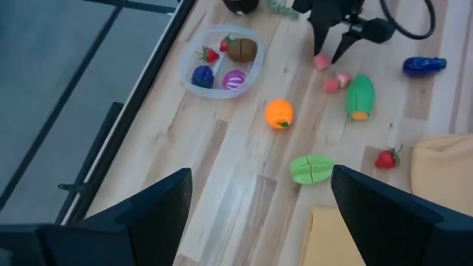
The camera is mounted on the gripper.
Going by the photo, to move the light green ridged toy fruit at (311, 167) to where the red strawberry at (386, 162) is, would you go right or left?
right
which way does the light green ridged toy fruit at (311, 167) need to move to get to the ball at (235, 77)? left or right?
left
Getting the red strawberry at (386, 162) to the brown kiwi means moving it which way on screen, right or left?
left
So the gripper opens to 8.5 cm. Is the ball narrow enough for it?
yes
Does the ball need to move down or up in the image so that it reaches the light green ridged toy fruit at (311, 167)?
down
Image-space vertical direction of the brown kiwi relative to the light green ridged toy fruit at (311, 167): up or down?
up
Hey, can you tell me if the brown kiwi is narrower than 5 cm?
no
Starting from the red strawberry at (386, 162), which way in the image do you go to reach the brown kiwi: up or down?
up
